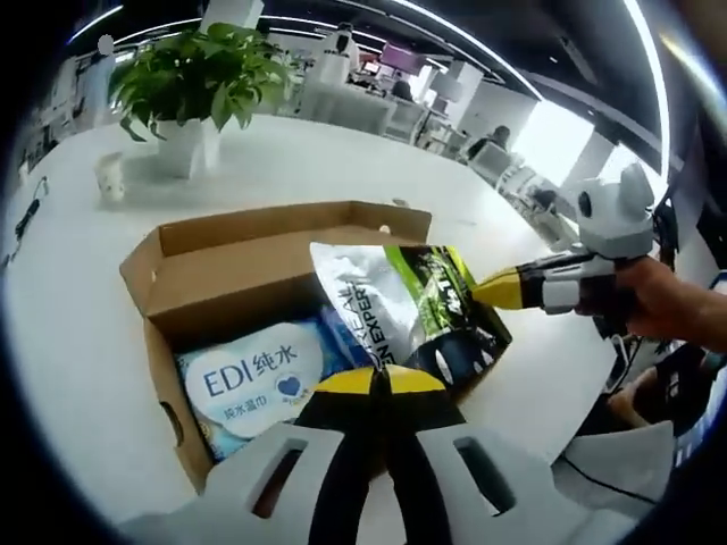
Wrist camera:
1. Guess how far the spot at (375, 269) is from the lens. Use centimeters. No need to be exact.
15 cm
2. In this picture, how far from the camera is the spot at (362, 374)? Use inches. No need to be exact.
4 in
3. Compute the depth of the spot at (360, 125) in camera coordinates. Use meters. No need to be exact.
1.01 m
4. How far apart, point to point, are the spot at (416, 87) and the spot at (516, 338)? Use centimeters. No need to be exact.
527 cm
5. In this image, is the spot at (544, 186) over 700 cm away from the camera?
Nope
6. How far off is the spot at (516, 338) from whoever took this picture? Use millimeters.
350 mm
